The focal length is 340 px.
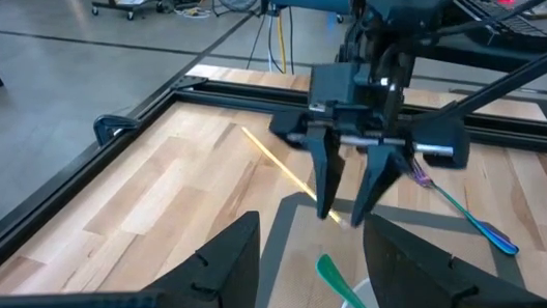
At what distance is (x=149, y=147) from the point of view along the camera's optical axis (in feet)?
1.889

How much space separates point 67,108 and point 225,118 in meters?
2.266

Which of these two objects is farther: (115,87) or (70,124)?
(115,87)

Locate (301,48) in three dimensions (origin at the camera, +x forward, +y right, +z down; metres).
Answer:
(3.188, 0.271, -0.990)

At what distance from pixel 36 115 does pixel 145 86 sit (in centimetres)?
75.4

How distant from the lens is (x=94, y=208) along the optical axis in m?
0.465

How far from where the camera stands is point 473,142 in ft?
1.854

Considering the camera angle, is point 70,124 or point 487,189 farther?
point 70,124

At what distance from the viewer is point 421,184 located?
1.600 ft

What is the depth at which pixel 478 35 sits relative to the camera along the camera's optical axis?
2.493 ft

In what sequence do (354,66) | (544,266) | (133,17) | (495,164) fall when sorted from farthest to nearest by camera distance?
(133,17)
(495,164)
(544,266)
(354,66)

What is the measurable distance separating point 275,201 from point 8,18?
5008 millimetres

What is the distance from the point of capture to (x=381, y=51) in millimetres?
296

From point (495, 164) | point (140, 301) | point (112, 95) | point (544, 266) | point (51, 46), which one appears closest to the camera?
point (140, 301)

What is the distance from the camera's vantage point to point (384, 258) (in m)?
0.085

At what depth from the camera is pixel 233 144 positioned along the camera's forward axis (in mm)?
579

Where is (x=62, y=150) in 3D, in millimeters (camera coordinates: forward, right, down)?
(2043, -1262, -17)

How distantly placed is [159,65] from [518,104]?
2.826m

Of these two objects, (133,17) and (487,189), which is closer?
(487,189)

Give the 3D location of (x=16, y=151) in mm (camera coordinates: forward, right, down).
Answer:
(2042, -1537, -11)

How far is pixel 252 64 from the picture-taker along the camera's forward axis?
9.705 feet

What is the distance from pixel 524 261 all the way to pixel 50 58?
3736mm

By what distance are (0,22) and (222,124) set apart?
4.656 m
